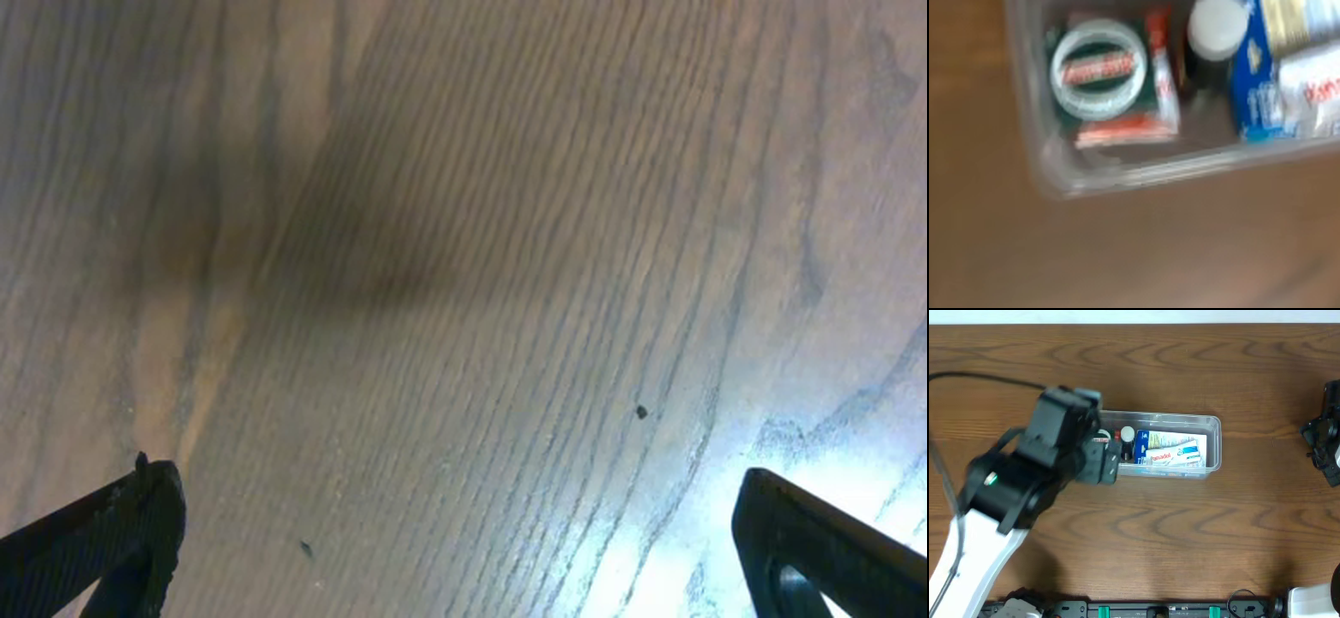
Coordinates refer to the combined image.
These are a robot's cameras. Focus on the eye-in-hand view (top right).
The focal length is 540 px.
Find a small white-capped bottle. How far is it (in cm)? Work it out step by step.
Pixel: (1216, 25)
Edge pixels: (1187, 37), (1241, 42)
Size in the image = sqrt((1241 - 1187)^2 + (42 - 37)^2) = 54 px
True size ≈ 2.9 cm
Distance from the camera = focal length * true size / size in the image = 540 * 2.9 / 54 = 29.0 cm
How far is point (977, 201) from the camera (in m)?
0.37
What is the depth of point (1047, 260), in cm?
36.9
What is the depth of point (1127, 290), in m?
0.37
